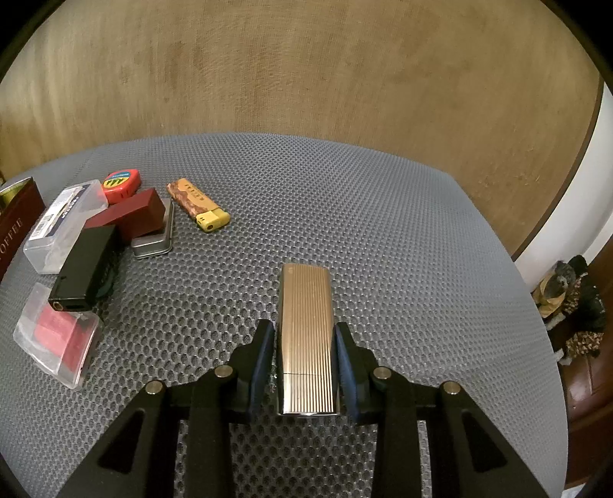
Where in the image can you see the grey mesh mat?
(382, 230)

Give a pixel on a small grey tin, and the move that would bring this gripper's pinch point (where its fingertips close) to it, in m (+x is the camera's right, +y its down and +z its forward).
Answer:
[153, 239], offset (-0.115, -0.052, 0.021)

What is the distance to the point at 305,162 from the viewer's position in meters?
0.267

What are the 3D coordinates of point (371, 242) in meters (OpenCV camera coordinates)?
(0.057, -0.016, 0.199)

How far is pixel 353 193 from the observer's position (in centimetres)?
24.2

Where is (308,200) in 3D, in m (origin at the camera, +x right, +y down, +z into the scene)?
(0.004, -0.058, 0.219)

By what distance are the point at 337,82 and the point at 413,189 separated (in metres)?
0.182

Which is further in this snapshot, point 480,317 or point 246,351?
point 480,317

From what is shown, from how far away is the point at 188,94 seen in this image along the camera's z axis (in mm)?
241

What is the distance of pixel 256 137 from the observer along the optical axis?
292 mm

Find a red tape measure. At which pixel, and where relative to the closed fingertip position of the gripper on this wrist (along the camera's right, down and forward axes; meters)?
(120,184), offset (-0.183, -0.112, 0.041)

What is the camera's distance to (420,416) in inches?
2.53

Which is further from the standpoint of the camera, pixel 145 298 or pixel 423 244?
pixel 423 244

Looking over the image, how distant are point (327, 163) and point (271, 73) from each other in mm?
151

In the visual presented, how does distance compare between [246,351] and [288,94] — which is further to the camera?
[288,94]

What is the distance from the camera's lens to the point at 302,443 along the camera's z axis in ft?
0.323

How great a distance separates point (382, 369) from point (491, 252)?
27.7 cm

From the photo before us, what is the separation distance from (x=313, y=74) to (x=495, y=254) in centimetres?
34.3

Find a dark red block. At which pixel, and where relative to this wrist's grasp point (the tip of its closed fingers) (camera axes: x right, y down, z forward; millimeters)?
(130, 218), offset (-125, -67, 2)

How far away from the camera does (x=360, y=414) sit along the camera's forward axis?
6.6cm

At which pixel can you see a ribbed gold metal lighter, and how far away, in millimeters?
(306, 329), 115 millimeters

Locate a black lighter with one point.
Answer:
[84, 267]

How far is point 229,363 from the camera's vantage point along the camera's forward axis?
8.3 cm
